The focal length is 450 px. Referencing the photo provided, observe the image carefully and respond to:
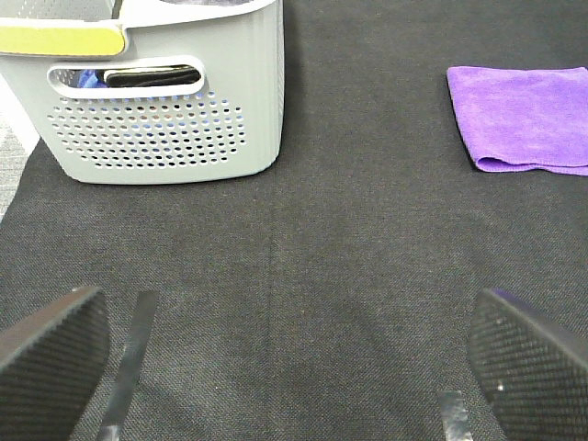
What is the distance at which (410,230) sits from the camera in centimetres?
41.6

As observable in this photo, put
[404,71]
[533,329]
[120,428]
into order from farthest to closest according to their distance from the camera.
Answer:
[404,71], [120,428], [533,329]

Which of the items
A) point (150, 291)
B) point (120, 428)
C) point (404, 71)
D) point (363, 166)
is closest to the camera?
point (120, 428)

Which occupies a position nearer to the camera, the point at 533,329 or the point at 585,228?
the point at 533,329

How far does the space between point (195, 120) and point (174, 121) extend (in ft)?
0.059

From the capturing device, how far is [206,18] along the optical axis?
32.0 cm

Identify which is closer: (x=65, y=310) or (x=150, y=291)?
(x=65, y=310)

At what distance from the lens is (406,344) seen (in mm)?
350

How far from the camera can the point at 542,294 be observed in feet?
1.213

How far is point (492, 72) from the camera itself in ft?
1.766

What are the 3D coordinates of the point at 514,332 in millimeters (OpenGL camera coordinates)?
(47, -28, -96)

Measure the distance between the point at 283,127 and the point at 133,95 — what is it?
18.7 centimetres

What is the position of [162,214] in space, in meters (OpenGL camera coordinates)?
(-0.127, -0.014, -0.444)

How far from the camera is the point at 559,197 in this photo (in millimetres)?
431

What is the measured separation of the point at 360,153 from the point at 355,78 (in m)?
0.130

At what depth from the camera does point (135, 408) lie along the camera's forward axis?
328mm

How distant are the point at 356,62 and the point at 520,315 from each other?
52.7 centimetres

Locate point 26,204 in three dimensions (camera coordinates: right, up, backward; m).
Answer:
(-0.269, -0.004, -0.462)

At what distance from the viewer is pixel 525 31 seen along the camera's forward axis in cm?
60.4

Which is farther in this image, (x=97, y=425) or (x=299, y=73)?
(x=299, y=73)

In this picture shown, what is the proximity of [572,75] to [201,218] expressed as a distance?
1.486 feet

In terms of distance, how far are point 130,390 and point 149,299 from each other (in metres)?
0.075

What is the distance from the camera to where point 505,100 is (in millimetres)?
506
